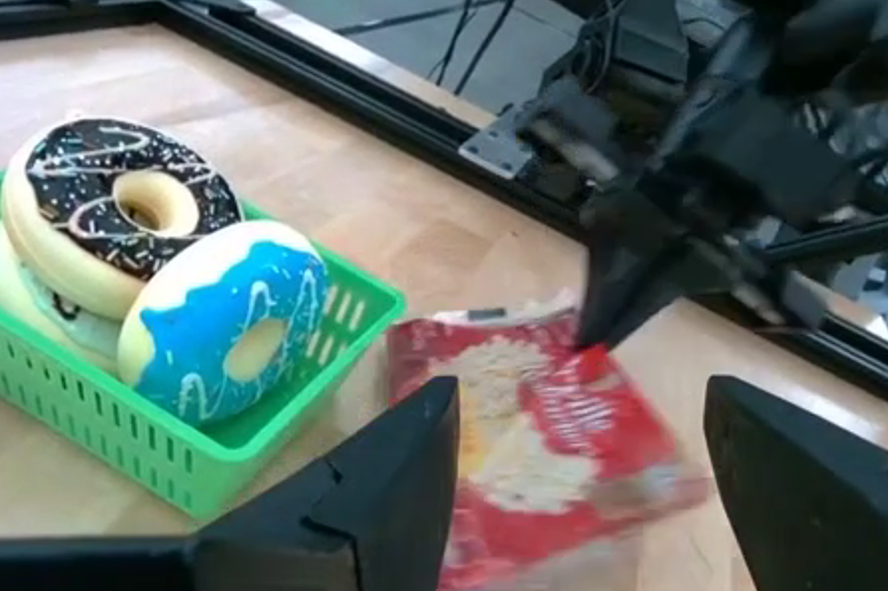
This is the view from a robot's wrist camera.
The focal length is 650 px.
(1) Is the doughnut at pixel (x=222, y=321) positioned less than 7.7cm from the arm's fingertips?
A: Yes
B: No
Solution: B
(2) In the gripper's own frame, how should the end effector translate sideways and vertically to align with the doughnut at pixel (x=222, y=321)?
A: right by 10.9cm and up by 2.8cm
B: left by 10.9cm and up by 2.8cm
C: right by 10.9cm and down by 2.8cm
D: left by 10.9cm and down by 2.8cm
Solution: D
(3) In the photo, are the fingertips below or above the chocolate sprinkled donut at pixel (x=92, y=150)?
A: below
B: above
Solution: A
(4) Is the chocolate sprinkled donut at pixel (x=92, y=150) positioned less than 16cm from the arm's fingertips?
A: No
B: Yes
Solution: A
